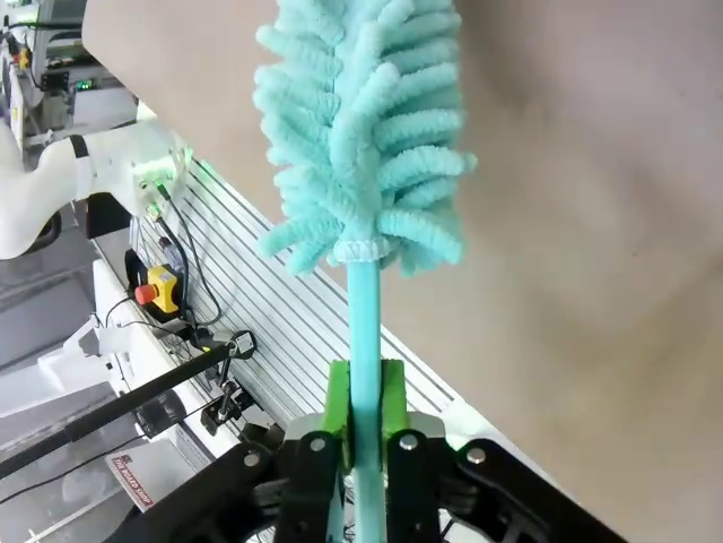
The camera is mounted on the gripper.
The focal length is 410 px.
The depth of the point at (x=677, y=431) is 8.7 inches.
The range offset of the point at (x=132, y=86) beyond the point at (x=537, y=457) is 7.1 inches.
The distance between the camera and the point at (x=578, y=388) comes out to 10.3 inches.
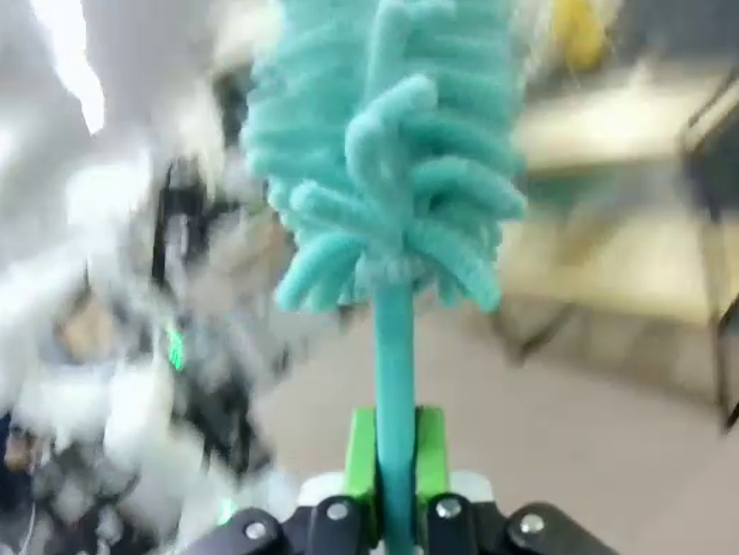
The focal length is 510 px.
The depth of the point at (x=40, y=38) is 84.6 inches.
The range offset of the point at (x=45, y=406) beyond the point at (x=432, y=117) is 29.4 inches.
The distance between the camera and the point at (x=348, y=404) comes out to 39.3 inches.
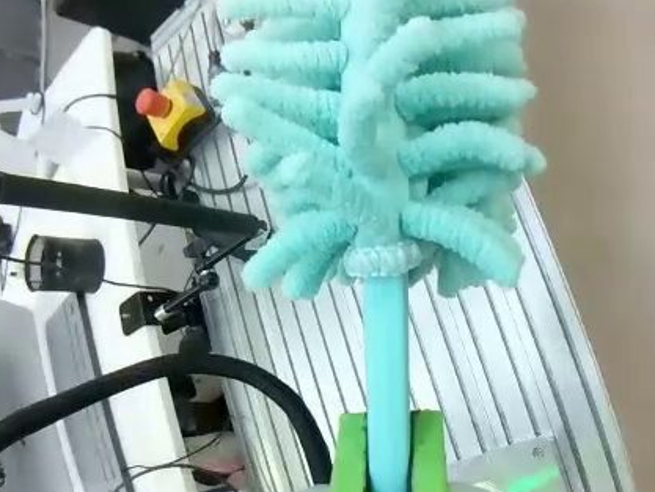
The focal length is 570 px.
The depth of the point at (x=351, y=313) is 24.7 inches.
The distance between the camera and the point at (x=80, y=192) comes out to 16.9 inches.
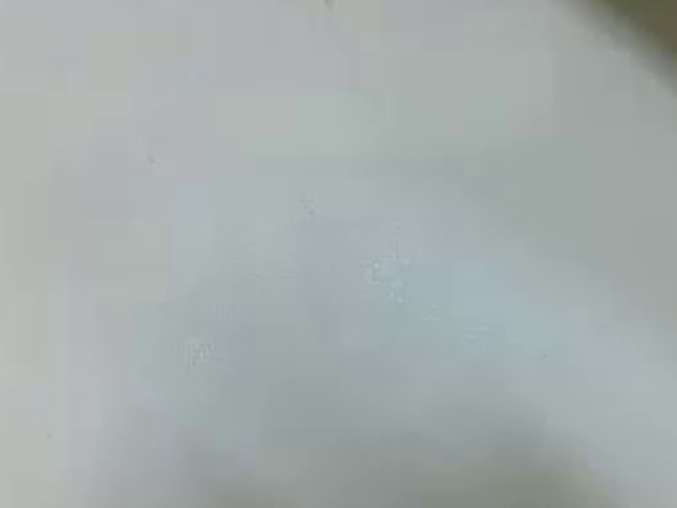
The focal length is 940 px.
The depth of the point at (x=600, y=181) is 9.8 inches.
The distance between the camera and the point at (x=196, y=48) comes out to 9.8 inches.
